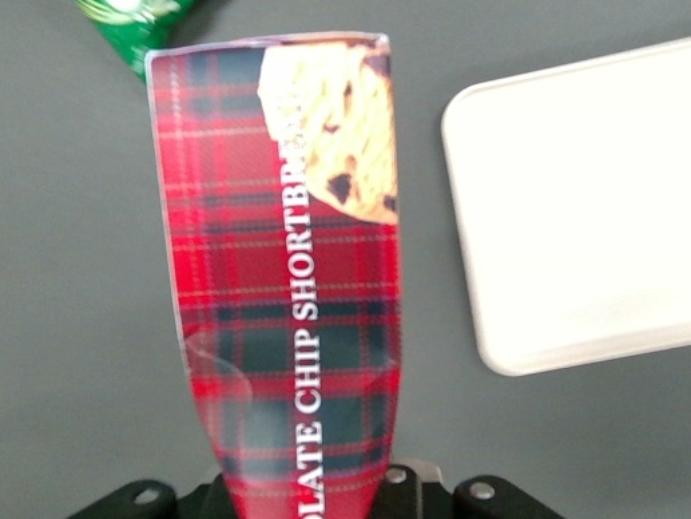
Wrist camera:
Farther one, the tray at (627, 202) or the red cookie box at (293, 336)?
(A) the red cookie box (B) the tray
B

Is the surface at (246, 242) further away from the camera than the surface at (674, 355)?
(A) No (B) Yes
A

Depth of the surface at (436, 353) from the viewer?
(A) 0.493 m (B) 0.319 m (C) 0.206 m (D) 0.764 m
A

